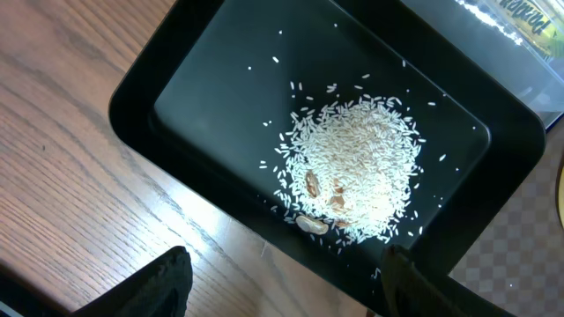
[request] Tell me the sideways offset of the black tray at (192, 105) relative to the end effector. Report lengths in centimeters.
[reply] left: 7.3 centimeters
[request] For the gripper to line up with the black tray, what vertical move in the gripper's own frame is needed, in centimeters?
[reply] up: 1.1 centimeters
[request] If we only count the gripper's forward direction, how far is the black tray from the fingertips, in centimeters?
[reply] around 15.3 centimeters
